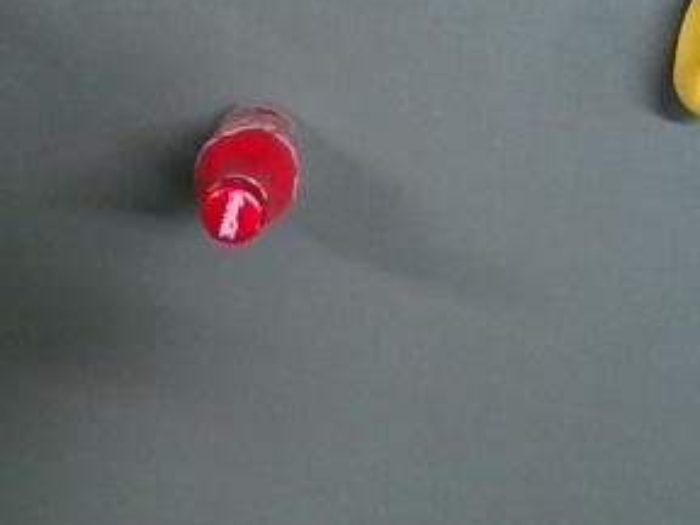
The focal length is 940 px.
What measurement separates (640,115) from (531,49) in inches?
3.07

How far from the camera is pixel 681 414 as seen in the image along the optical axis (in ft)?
2.106

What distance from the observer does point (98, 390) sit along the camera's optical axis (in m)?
0.625

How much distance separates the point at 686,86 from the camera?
54.9 centimetres

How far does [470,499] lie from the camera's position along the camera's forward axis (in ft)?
2.151

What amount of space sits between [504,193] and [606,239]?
0.071 metres

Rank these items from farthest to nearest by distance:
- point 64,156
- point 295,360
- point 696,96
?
point 295,360, point 64,156, point 696,96

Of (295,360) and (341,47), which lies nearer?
(341,47)

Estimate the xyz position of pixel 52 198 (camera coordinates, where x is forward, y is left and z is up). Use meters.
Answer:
(0.587, 0.192, 0.042)

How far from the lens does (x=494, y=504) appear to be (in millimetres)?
657

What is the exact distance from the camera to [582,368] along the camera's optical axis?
631 millimetres

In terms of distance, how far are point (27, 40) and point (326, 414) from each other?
0.311 meters

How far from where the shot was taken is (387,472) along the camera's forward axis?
64.8cm

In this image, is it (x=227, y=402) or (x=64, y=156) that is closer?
(x=64, y=156)

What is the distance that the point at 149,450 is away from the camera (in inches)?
25.16

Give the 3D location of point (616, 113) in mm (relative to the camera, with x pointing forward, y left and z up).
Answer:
(584, -159, 90)

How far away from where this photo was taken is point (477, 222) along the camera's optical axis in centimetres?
60.0

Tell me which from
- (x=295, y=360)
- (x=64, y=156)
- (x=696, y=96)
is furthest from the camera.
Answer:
(x=295, y=360)

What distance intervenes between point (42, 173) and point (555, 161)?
1.054 feet

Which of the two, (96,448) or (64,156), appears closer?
(64,156)

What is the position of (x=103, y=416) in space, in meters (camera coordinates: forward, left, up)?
(0.631, 0.170, -0.106)

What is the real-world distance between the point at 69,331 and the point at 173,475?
4.91 inches

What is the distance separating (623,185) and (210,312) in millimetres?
271
